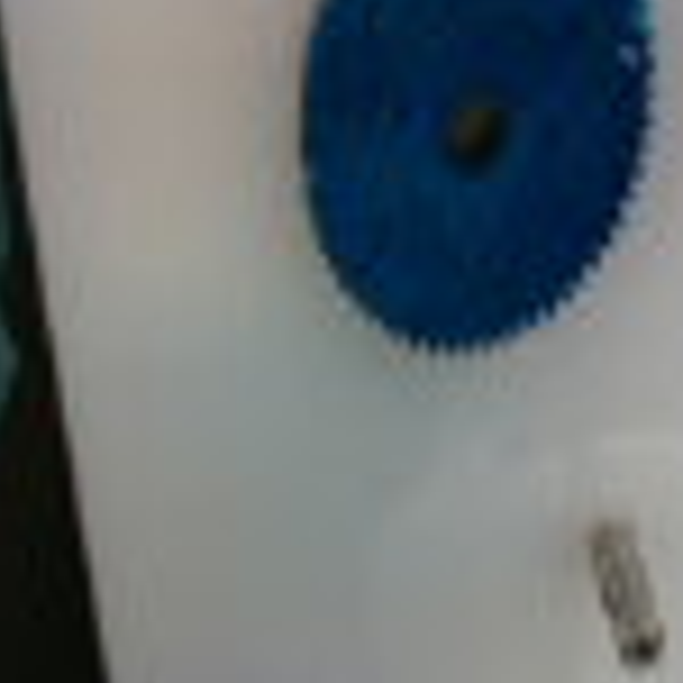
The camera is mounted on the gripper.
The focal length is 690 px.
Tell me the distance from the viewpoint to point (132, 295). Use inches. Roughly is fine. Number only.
11
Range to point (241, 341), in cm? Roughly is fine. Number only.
29
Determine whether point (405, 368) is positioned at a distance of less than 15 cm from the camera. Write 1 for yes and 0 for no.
0
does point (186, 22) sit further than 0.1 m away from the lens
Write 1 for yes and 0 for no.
1
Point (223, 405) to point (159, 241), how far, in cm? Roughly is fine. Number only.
8
